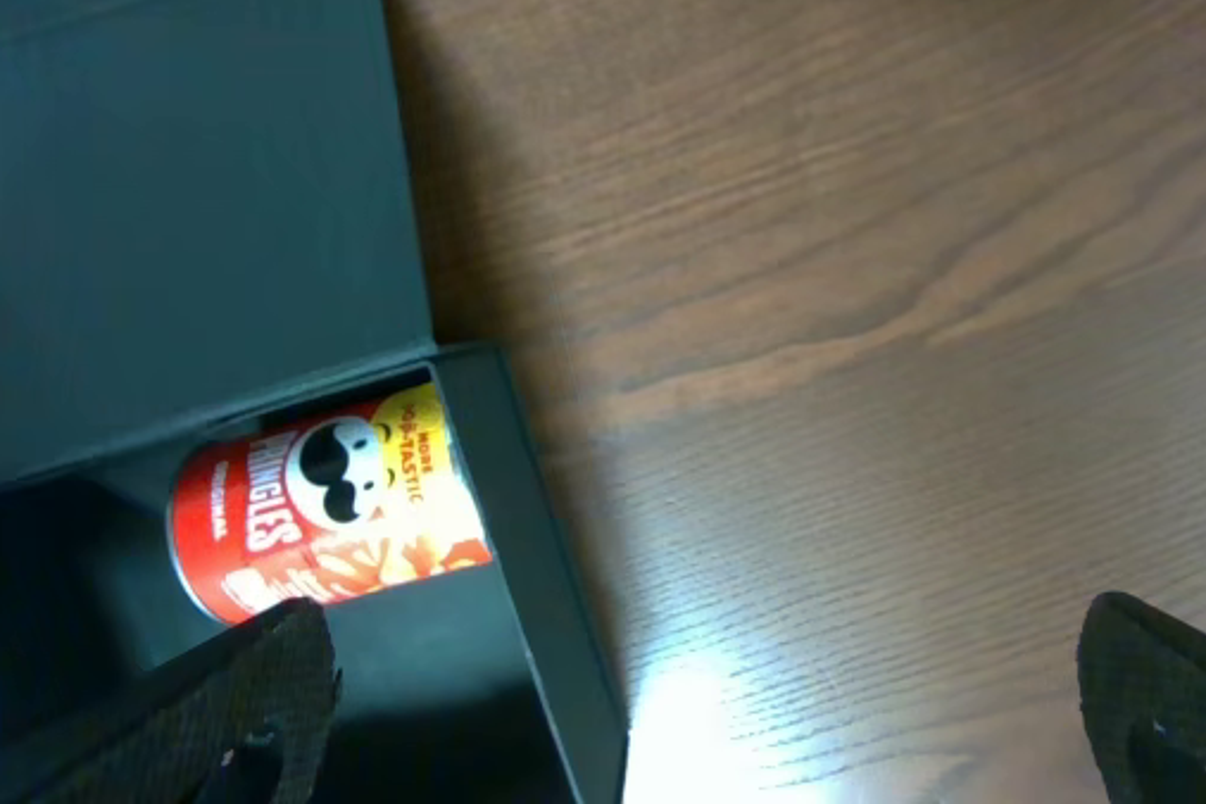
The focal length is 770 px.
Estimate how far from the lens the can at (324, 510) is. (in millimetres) 247 millimetres
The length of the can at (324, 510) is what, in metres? 0.098 metres
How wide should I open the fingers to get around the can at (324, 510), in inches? 2.4 inches
